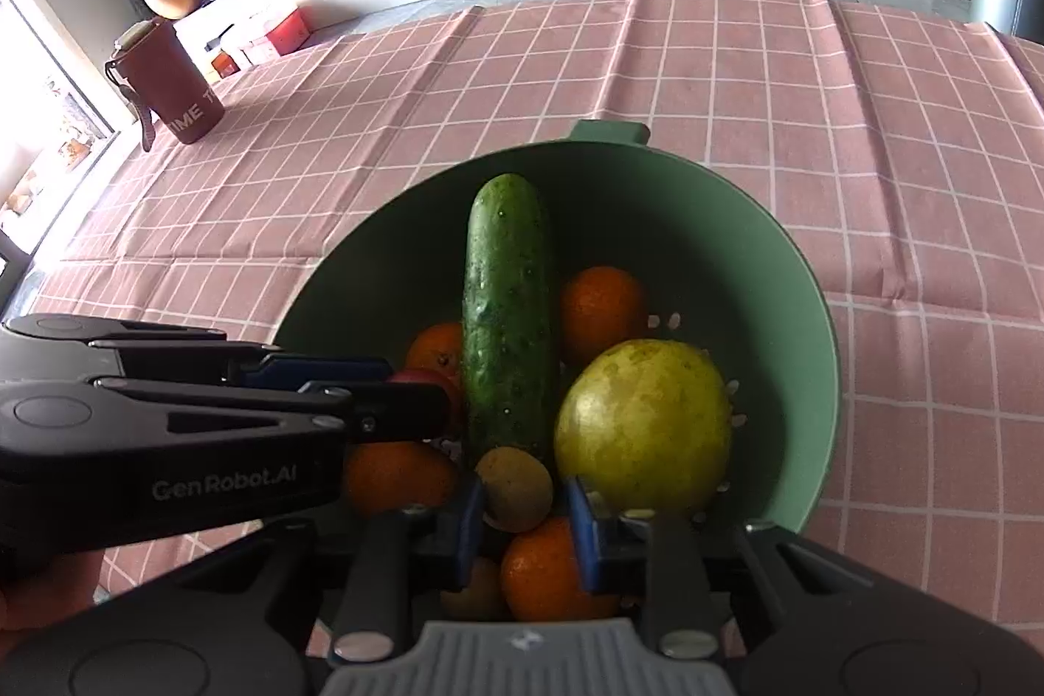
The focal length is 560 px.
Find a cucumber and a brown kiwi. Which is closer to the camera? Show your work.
Cucumber: at (506, 316), depth ≈ 19.1 cm
Brown kiwi: at (515, 485), depth ≈ 16.7 cm
Depths: 16.7 < 19.1
Closer to the camera: brown kiwi
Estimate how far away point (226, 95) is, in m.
0.58
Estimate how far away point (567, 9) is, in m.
0.43
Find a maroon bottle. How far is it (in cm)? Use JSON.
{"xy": [175, 86], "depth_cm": 47.2}
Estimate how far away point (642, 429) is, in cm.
16.2
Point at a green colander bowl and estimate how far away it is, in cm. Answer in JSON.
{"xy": [773, 271], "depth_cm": 16.7}
